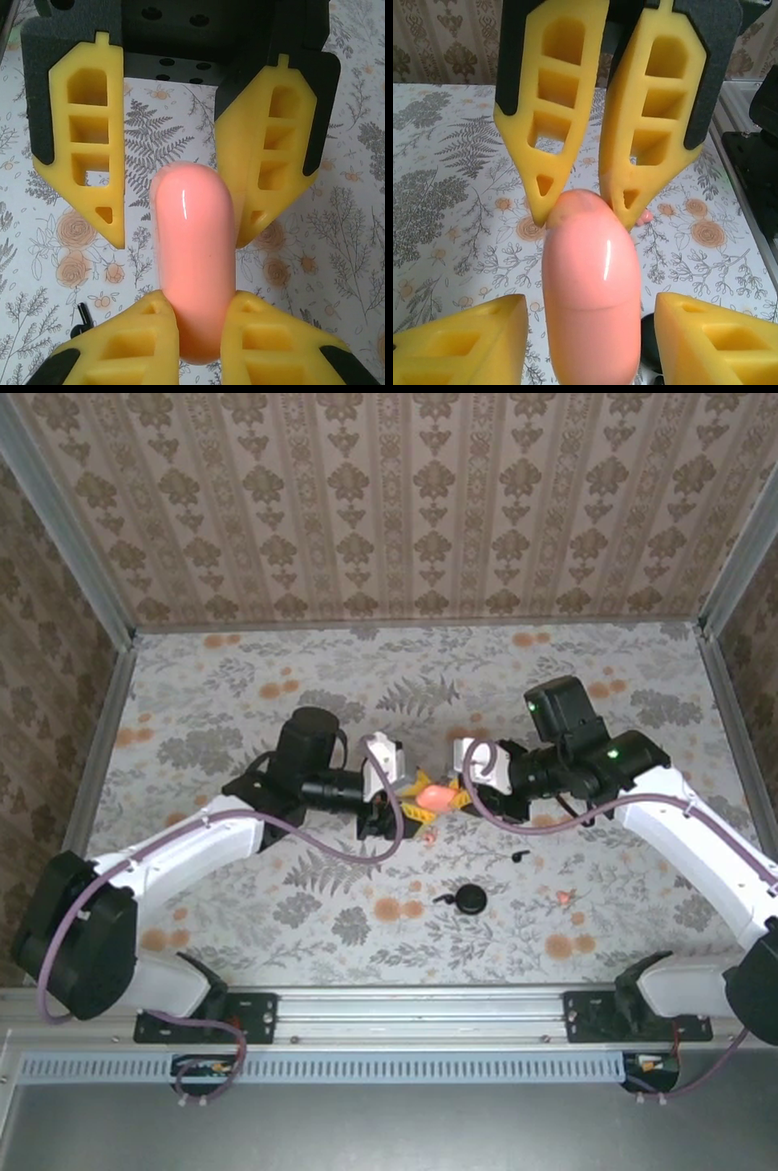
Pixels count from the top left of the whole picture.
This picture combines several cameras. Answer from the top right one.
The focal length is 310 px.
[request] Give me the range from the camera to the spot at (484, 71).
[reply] 65.5 cm
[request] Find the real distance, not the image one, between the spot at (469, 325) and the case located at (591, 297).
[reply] 2.9 cm
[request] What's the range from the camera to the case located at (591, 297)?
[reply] 7.0 cm
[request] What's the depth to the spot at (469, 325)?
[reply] 7.1 cm
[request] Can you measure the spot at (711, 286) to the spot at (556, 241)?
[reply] 28.5 cm
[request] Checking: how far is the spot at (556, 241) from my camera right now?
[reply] 7.6 cm
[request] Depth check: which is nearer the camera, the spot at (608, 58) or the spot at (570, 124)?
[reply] The spot at (570, 124)
